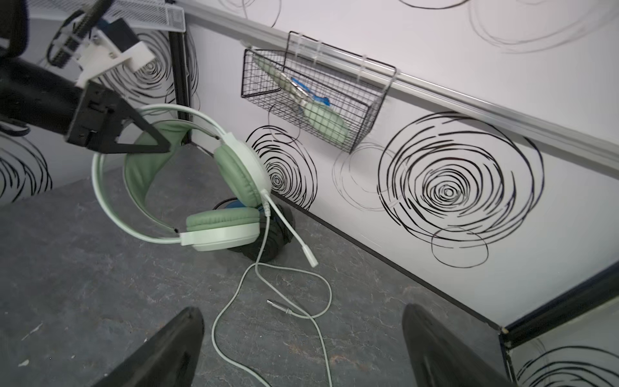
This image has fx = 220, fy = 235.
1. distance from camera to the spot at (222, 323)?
413 millimeters.
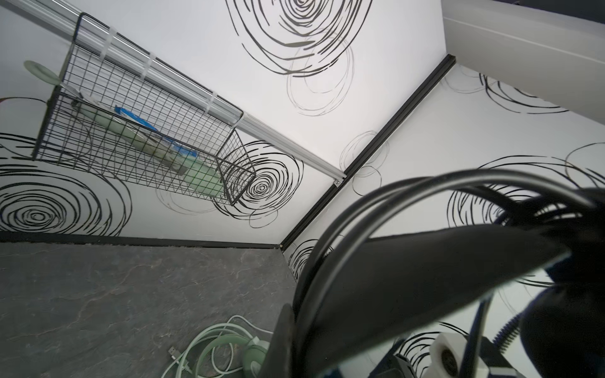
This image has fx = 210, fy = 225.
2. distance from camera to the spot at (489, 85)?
649 millimeters.
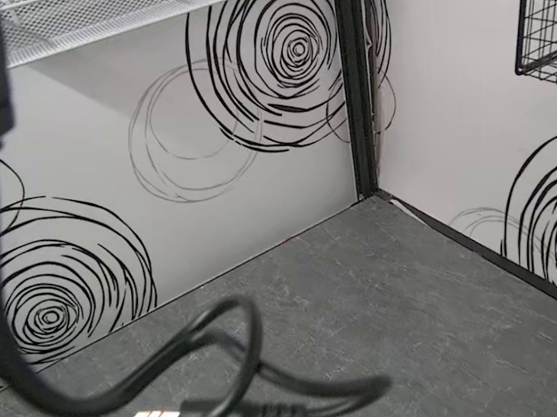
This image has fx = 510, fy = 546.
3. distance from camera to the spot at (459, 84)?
686 millimeters.
